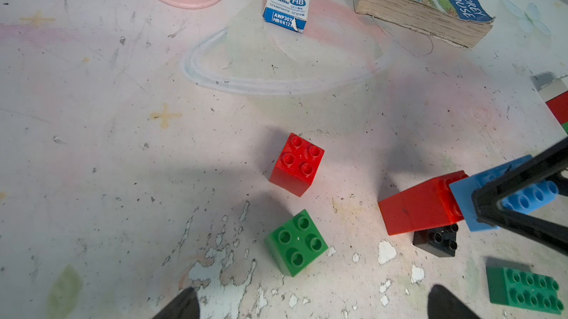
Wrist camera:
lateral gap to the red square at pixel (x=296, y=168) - 0.5 in to the left
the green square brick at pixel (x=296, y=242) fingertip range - 3.0 in
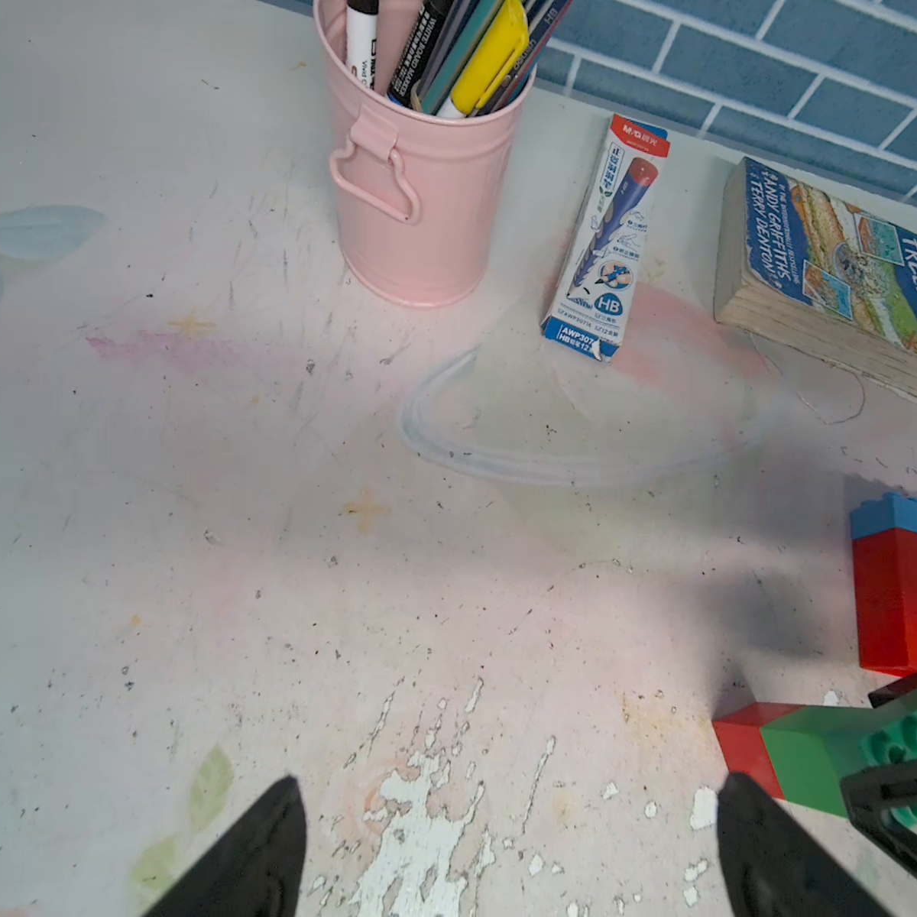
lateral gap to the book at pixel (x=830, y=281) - 8.9 in to the right
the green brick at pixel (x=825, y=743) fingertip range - 6.9 in
